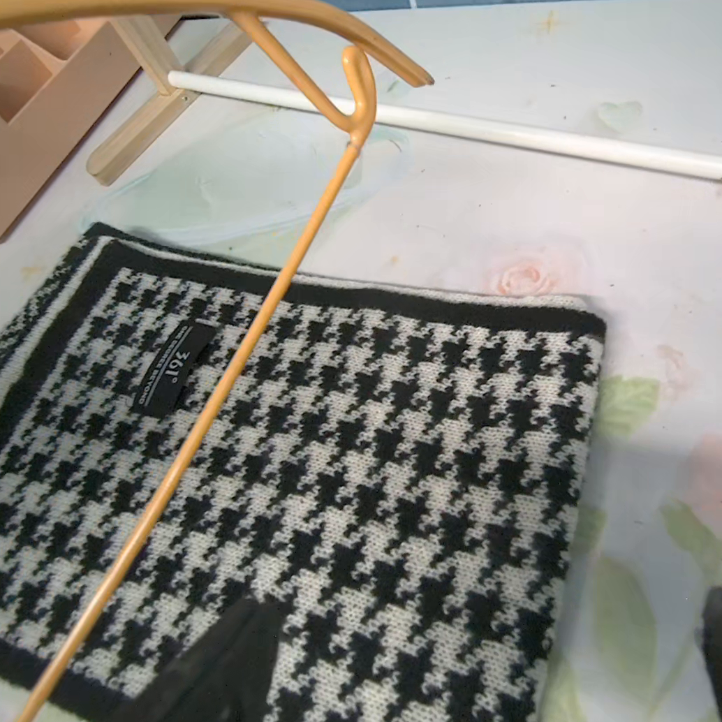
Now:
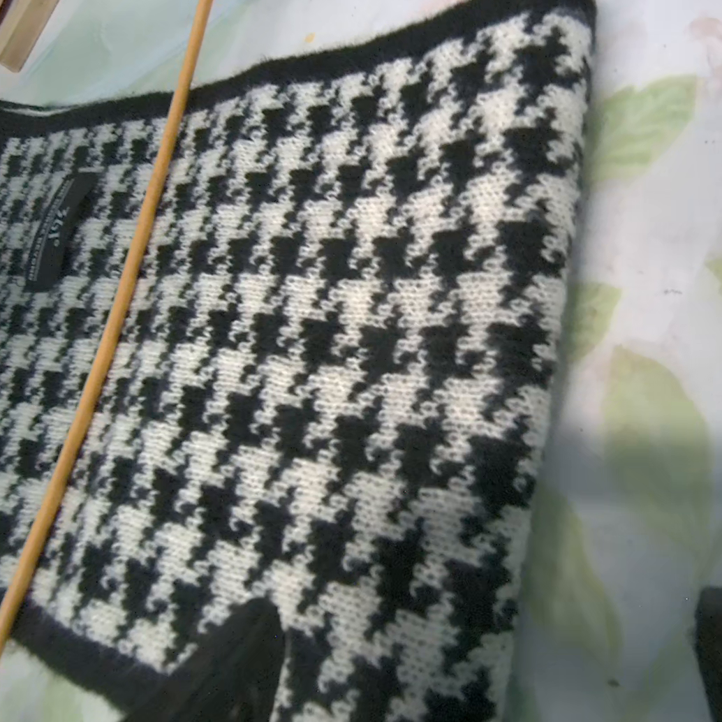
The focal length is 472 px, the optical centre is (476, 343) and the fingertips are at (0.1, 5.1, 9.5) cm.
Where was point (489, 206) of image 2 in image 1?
[538, 452]
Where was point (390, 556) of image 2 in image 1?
[457, 686]
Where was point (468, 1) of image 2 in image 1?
[532, 308]
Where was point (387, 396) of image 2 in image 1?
[459, 568]
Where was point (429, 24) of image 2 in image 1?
[503, 311]
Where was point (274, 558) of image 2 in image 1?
[365, 678]
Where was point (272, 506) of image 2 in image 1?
[365, 637]
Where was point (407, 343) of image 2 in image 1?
[474, 531]
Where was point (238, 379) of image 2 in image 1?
[342, 533]
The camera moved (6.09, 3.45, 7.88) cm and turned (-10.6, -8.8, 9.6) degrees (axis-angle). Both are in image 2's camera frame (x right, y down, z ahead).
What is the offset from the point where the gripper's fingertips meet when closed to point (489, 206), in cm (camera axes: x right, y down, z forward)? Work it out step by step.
In image 1: (538, 452)
Lens distortion: small, but non-square pixels can throw off triangulation
Estimated depth ≈ 13.3 cm
Right of the camera ≈ 0.4 cm
Down from the camera ≈ -3.6 cm
Offset = (right, down, depth) − fingertips = (0.4, -3.6, 13.3) − (0.1, 5.1, 9.5) = (0.3, -8.7, 3.8) cm
Between the fingers? no
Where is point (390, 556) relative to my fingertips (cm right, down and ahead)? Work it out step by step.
In image 1: (457, 686)
Lens distortion: small
Corrected for the turn = (457, 686) rotated by (10.6, 8.8, -9.6) degrees = (573, 564)
Shift in x = 573 − 390 = 183 px
Pixels from centre = 573 − 476 = 97 px
Depth = (focal length × move right − pixels from centre × move ahead) / shift = (472 × 6.09 − 97 × 7.88) / 183 = (2874.48 − 764.36) / 183 = 2110.12 / 183 = 11.5 cm
Right of the camera ≈ -2.1 cm
Down from the camera ≈ 4.8 cm
Offset = (right, down, depth) − fingertips = (-2.1, 4.8, 11.5) − (0.1, 5.1, 9.5) = (-2.2, -0.3, 2.0) cm
Between the fingers? no
